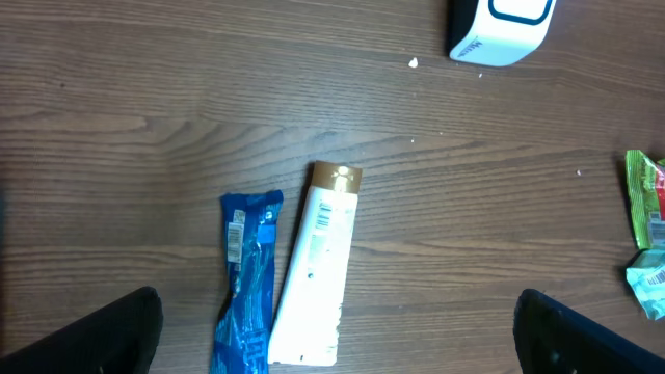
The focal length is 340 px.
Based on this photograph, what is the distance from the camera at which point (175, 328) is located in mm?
329

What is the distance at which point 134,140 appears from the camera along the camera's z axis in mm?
320

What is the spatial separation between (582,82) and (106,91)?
0.56 metres

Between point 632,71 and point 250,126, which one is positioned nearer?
point 250,126

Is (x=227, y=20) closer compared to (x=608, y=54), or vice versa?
(x=227, y=20)

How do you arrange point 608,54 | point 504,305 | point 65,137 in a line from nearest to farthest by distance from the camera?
point 65,137 → point 504,305 → point 608,54

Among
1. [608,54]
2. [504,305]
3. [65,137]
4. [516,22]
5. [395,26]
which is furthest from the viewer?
[608,54]

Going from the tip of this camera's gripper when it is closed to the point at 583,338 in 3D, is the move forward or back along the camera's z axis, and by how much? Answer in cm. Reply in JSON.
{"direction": "back", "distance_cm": 2.7}

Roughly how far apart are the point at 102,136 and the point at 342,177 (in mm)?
228

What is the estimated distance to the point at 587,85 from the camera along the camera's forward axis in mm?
447

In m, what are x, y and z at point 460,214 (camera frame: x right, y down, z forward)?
(0.151, 0.032, 0.403)

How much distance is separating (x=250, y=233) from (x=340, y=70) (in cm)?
19.7

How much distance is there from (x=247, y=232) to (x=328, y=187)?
0.283 feet

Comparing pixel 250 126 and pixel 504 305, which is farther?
pixel 504 305

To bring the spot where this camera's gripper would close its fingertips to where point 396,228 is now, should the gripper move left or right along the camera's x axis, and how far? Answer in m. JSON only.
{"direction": "right", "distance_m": 0.071}

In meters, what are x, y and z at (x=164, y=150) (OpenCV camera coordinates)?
(-0.165, -0.037, 0.326)

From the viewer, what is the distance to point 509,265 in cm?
42.0

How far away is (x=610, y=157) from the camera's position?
0.46 meters

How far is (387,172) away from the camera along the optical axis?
380 mm

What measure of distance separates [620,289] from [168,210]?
58.6 cm

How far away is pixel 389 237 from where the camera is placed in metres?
0.38

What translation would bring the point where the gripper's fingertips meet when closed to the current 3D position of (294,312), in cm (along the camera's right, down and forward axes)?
(-3.9, 9.0, 24.1)

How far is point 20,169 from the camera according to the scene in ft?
0.98

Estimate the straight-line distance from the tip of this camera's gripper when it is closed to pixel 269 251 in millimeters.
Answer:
236

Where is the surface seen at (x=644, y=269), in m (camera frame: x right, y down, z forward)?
(0.404, 0.106, 0.435)

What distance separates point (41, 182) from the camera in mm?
302

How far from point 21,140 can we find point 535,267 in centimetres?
57.1
